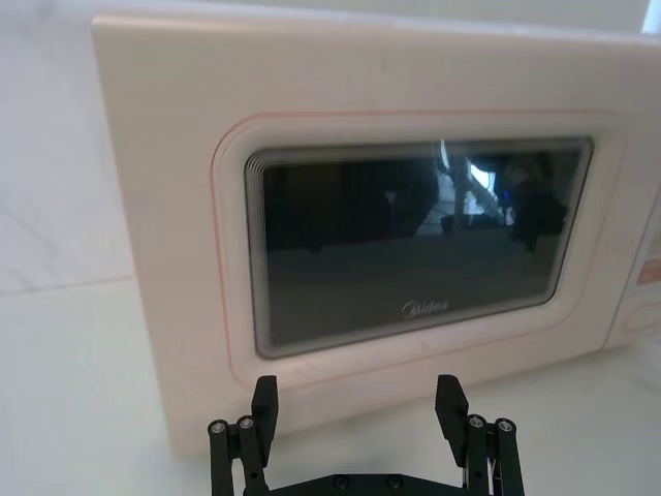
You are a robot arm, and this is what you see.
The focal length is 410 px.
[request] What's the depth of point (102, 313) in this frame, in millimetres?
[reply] Roughly 415 mm from the viewpoint.
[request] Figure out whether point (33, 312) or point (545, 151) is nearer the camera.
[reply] Point (545, 151) is closest.
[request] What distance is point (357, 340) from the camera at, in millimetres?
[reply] Looks like 262 mm.
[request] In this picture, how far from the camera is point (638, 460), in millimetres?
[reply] Around 274 mm.
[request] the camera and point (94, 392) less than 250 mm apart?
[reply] No.
